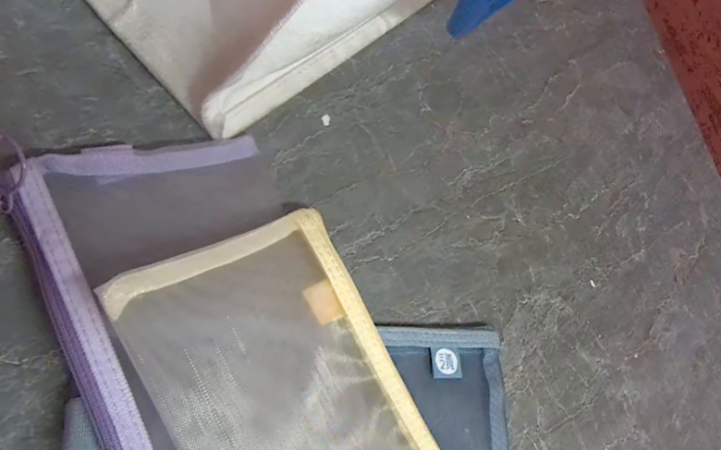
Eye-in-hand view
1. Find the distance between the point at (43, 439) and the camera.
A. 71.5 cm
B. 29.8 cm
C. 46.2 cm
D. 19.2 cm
B.
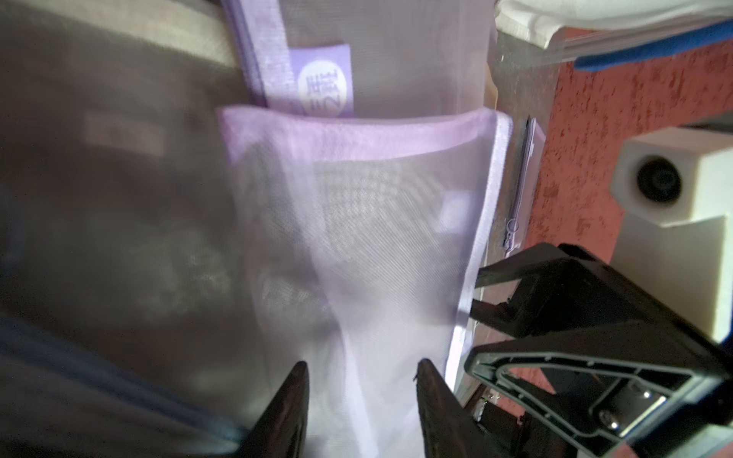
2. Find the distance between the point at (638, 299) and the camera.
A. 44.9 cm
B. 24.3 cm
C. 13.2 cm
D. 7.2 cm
C.
